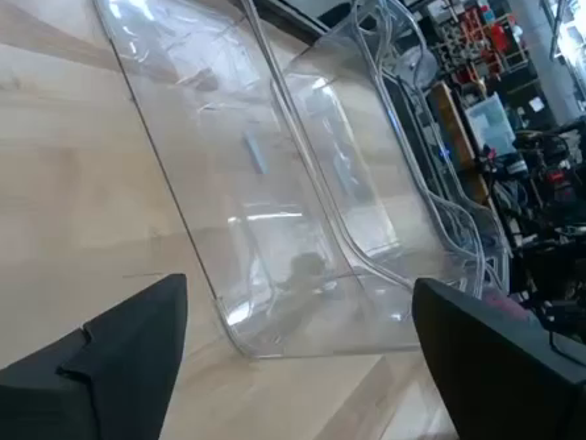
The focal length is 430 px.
In this image, the depth of point [412, 431] is roughly 35 cm.
Between point [30, 324] and point [295, 46], the one closer to the camera is point [30, 324].
Point [124, 298] lies at roughly 17 cm from the camera.
Along the camera's viewing axis, point [90, 156] is 18 cm out.
The range from the camera to point [163, 149] is 21 cm.
The camera sees point [12, 7] at a depth of 17 cm.
